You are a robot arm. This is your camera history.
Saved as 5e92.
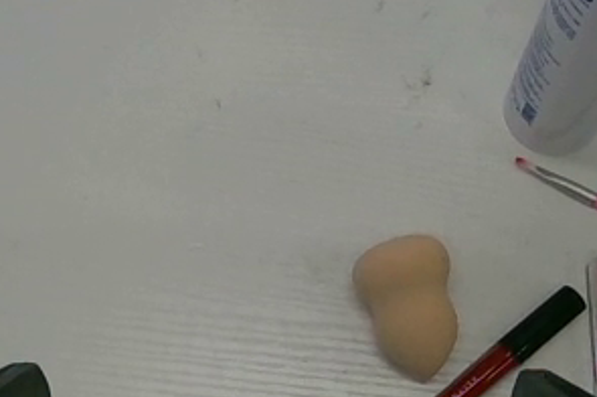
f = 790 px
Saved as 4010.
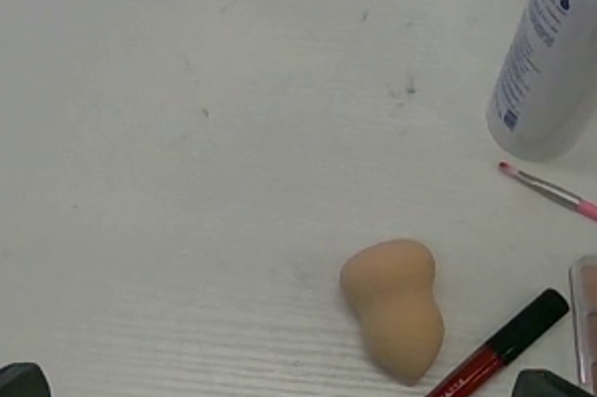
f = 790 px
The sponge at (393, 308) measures 3 cm across.
